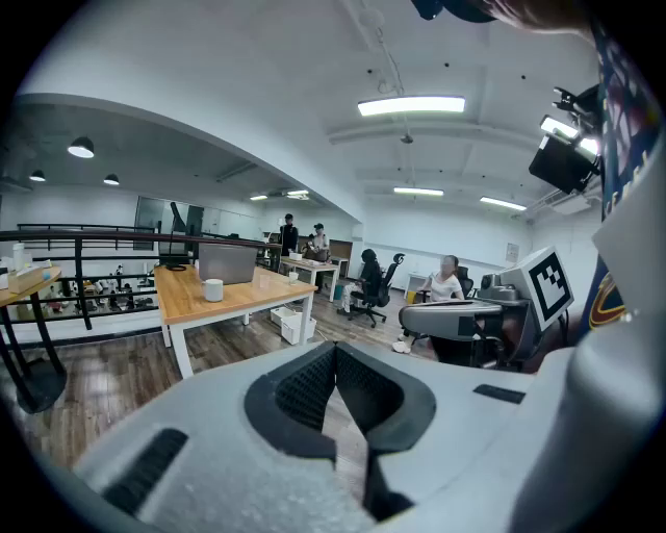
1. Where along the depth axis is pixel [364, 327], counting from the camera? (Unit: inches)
~88.7 in
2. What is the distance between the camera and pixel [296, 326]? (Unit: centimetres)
~175.1 cm
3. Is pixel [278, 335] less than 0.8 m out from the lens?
nope
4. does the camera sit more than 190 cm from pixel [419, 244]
yep
